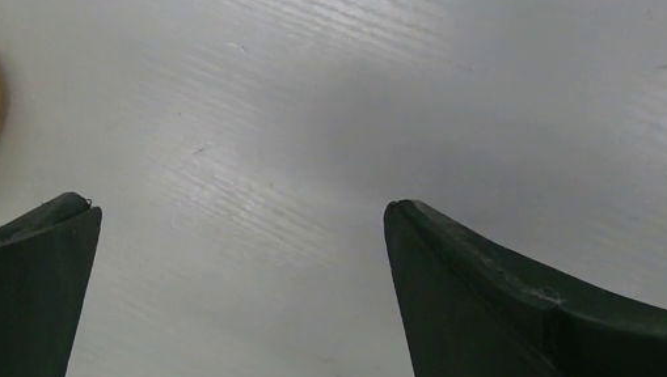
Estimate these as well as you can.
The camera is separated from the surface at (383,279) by 26 cm.
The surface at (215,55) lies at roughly 24 cm from the camera.
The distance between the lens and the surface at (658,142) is 24 cm.
